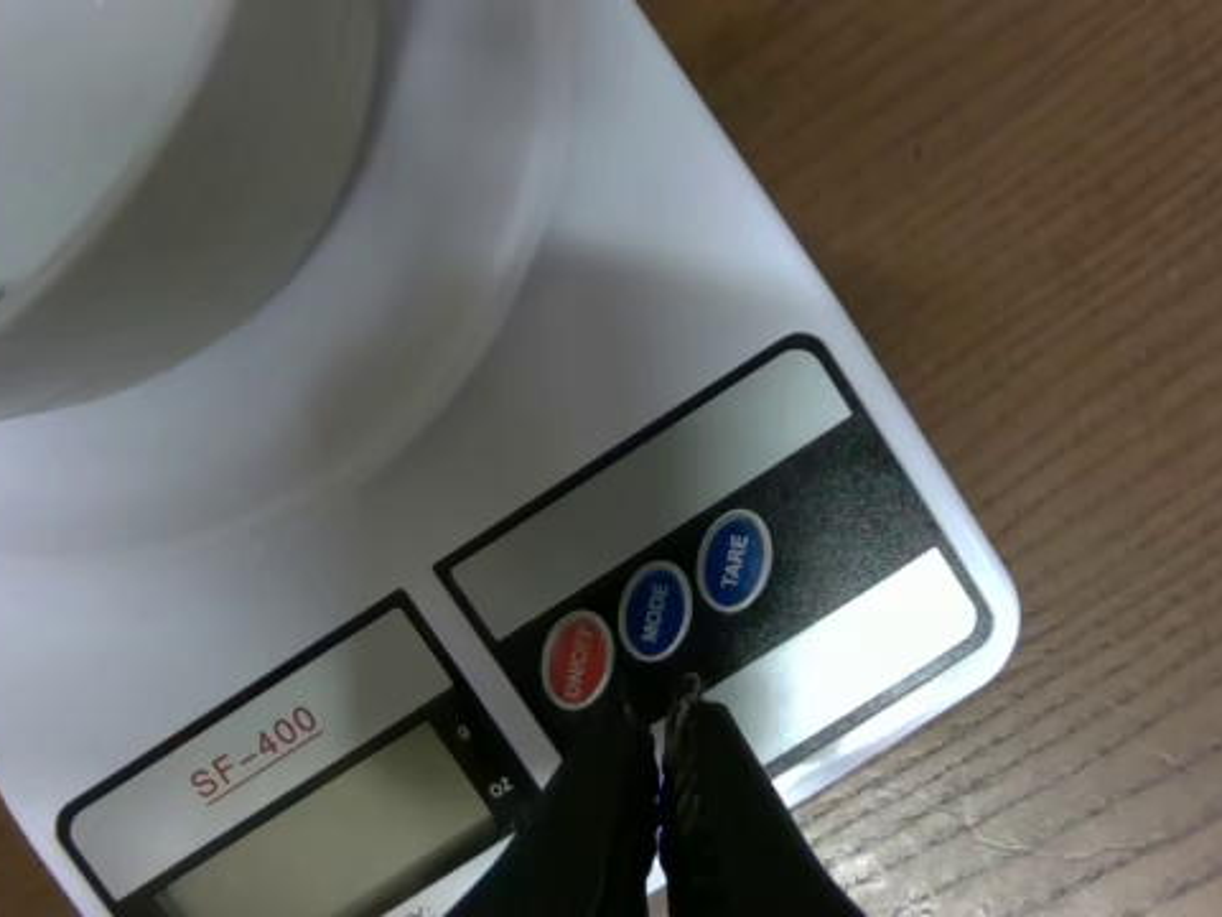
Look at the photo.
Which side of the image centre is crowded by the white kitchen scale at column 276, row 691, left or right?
Left
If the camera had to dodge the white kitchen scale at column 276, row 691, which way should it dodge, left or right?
Right
